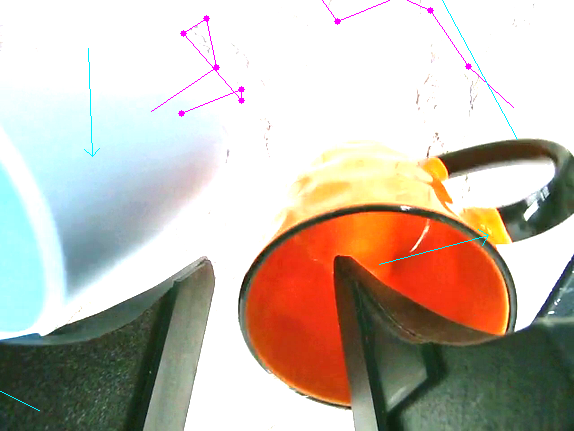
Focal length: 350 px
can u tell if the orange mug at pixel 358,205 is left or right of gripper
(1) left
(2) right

2

